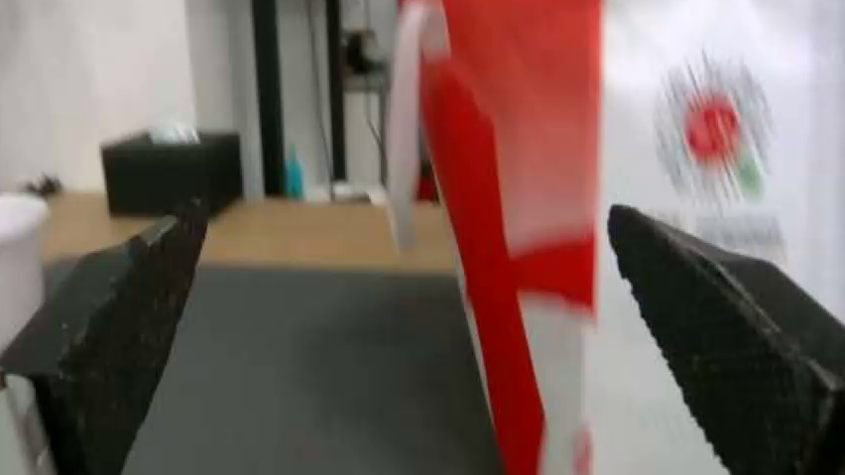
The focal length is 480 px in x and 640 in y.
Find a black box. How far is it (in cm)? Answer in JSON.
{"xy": [152, 177], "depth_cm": 80.7}
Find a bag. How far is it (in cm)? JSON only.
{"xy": [622, 23], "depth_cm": 21.2}
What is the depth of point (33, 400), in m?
0.07
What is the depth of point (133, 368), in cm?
8.9
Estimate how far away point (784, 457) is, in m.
0.07
